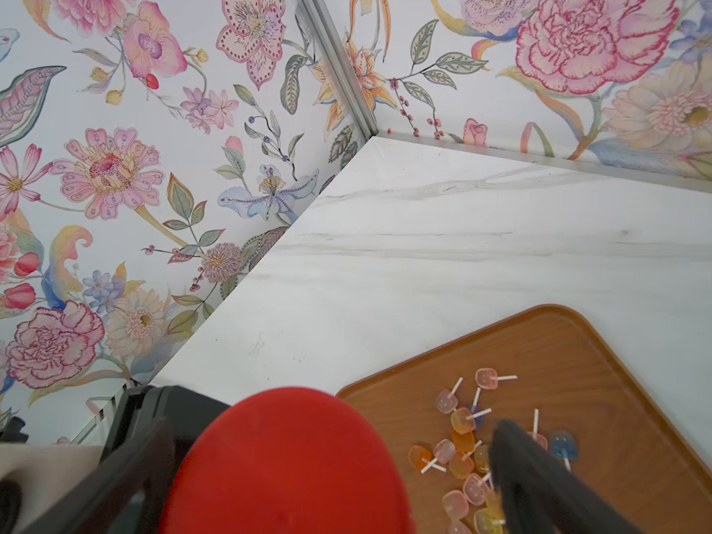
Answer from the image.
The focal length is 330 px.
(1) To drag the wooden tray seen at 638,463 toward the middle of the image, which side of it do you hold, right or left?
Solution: left
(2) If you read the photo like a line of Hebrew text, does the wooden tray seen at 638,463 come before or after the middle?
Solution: before
